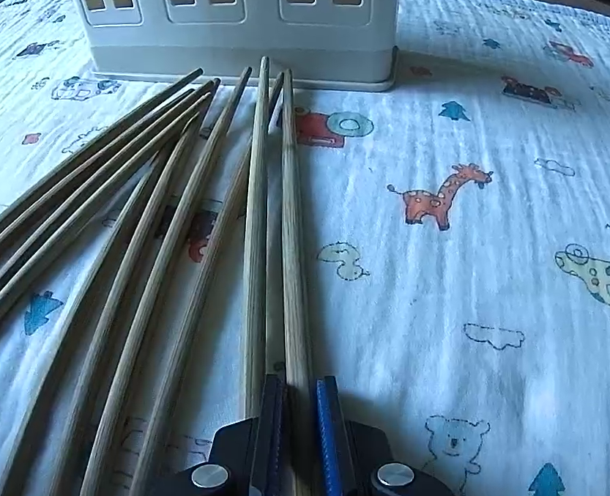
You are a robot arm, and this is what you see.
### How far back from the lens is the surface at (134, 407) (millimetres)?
123mm

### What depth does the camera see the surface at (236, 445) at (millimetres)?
90mm

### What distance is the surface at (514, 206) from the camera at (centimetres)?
17.3cm

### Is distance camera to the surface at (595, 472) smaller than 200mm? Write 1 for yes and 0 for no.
1

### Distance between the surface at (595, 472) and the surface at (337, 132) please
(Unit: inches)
6.8in

